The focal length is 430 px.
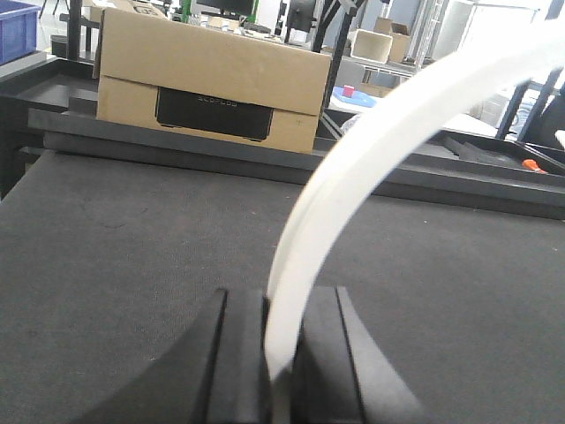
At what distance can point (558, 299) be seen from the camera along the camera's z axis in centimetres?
78.1

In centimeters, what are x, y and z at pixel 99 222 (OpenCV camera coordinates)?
(-27.0, 4.6, 68.6)

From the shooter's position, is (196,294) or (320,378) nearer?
(320,378)

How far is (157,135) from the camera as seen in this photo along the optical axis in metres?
0.884

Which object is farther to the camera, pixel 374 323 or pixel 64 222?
pixel 64 222

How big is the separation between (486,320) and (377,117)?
0.695 meters

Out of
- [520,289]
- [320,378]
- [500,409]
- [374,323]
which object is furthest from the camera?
[520,289]

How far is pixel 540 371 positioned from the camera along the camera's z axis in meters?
0.590

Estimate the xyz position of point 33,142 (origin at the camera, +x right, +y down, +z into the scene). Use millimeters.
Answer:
(-671, -141, 1233)

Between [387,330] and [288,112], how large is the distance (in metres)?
0.515

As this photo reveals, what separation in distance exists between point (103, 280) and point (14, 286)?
99 mm

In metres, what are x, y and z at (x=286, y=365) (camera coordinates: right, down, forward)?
(0.003, 0.034, 0.087)

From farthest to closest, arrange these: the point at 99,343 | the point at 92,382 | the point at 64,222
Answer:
1. the point at 64,222
2. the point at 99,343
3. the point at 92,382

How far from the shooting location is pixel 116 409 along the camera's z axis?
6.6 cm

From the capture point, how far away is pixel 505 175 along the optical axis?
126.4 cm

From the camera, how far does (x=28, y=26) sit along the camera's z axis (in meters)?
1.464

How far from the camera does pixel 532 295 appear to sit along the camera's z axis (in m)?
0.771

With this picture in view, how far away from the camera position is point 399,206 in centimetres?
100.9

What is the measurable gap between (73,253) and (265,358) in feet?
1.918

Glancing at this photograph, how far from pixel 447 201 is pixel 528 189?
0.680 feet

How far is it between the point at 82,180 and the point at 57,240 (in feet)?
0.652

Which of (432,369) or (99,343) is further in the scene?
(432,369)

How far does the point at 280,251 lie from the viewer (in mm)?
96
